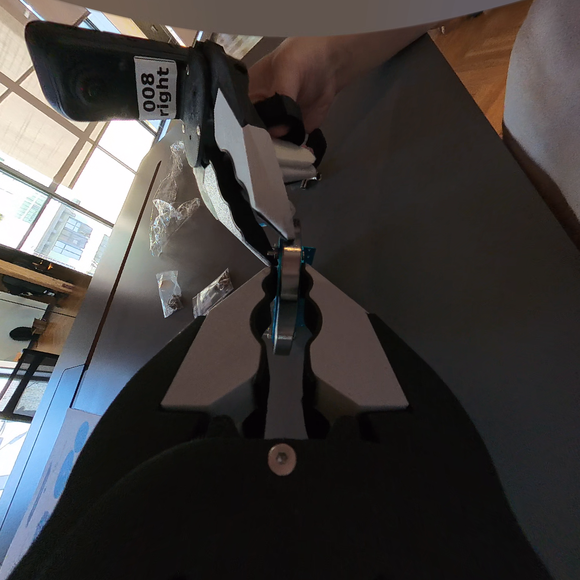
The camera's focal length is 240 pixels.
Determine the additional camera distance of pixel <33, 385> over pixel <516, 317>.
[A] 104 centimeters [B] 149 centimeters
B

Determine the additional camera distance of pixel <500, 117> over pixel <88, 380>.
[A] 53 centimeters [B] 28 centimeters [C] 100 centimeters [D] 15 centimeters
C

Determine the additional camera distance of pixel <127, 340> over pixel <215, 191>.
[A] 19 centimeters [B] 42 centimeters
A

